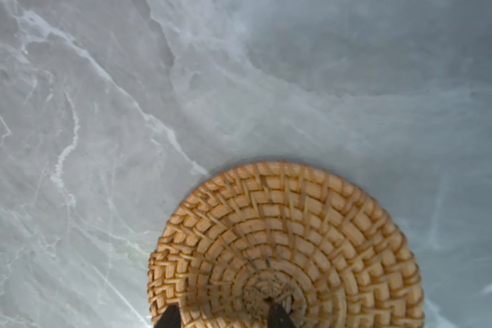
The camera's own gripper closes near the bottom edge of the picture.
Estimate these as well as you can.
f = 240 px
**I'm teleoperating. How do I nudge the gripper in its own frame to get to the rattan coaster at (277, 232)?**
Estimate: 0.020 meters to the right, 0.029 meters up and 0.014 meters forward.

